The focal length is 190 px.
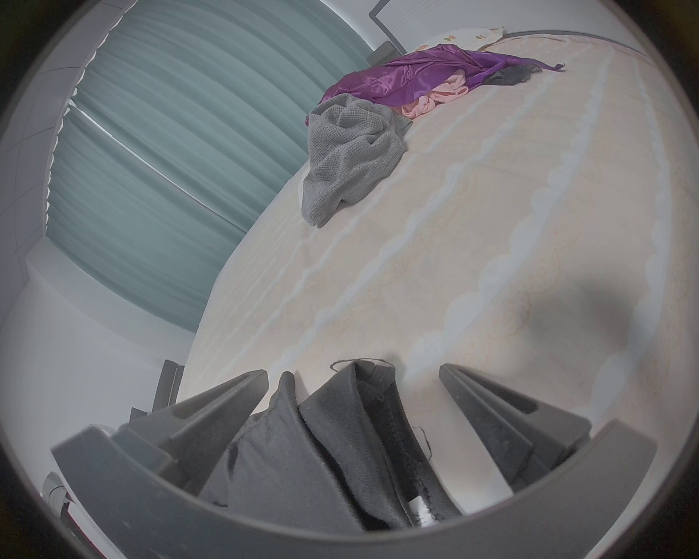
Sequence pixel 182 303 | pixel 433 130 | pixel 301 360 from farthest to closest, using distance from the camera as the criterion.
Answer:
1. pixel 182 303
2. pixel 433 130
3. pixel 301 360

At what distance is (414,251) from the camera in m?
0.131

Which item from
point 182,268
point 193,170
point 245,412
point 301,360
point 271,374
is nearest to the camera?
point 245,412

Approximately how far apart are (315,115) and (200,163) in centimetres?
148.7

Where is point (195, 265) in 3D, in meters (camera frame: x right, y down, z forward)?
(-1.481, -0.143, 1.507)

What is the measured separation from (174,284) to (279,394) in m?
2.296

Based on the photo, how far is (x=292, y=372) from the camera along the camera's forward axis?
0.157 m

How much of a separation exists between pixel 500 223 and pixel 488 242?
1.6cm

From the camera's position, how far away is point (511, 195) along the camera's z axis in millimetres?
93

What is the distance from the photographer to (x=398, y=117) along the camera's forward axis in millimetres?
250

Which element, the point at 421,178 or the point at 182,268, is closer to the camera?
the point at 421,178

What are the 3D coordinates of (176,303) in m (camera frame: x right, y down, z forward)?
(-2.007, 0.275, 1.703)

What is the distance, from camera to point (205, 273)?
1582 mm

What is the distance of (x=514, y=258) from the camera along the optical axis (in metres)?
0.081

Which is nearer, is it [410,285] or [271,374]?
[410,285]

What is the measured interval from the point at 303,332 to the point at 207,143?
162.2 centimetres

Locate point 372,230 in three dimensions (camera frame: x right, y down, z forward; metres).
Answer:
(0.023, -0.047, 0.176)

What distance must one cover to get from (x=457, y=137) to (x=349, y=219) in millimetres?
157

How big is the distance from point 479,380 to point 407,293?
0.219 feet

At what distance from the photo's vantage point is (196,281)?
1610 millimetres

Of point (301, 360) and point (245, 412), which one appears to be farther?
point (301, 360)

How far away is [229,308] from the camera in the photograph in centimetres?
43.6

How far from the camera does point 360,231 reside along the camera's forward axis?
0.625ft
